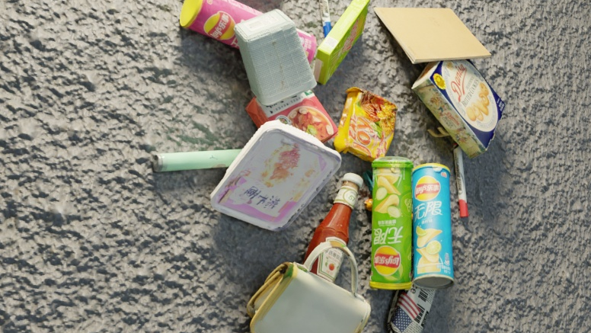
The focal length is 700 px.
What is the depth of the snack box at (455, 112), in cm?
135.3
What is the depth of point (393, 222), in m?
1.139
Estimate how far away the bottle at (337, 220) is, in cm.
112.7
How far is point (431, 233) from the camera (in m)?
1.182
